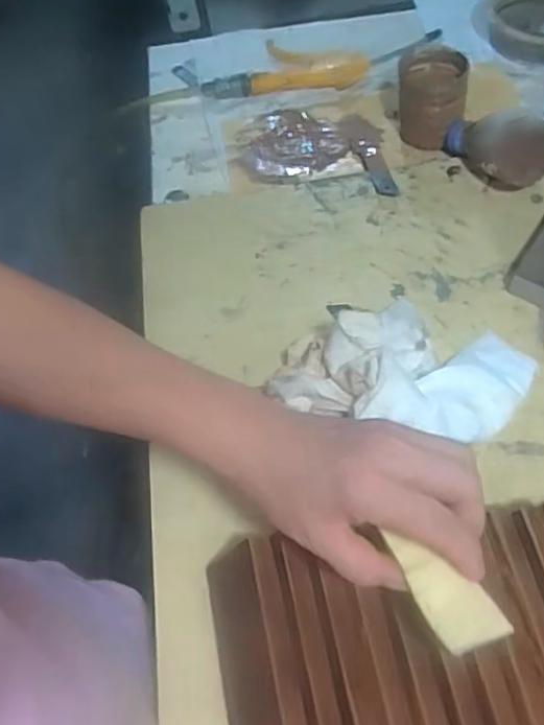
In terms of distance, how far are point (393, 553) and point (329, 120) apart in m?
0.494

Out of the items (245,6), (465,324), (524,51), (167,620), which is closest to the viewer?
(167,620)

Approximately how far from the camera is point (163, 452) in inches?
20.10

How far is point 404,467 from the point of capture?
34.8 centimetres

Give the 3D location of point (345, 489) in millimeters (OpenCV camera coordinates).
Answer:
(36, 62, 335)

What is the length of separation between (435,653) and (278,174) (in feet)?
1.535

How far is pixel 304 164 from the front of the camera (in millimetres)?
691

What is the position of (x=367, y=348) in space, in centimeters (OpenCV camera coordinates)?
(6.8, -1.0, 49.4)

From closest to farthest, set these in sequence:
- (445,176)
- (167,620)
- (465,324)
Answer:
(167,620), (465,324), (445,176)

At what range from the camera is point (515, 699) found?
1.218ft

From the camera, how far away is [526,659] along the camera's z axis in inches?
15.04

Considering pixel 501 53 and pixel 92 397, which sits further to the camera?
pixel 501 53

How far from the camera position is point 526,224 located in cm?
58.9

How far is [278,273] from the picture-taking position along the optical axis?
2.001 ft

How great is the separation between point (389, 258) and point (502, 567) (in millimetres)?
288

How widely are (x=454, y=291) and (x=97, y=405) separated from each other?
0.325m

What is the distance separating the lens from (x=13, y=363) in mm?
388

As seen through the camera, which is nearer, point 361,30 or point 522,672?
point 522,672

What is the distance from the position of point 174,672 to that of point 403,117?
52.0cm

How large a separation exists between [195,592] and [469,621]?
0.666ft

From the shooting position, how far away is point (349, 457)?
1.139ft

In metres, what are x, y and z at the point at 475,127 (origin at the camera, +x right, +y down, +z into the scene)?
(0.190, -0.218, 0.637)

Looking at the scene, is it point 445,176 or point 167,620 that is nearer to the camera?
point 167,620
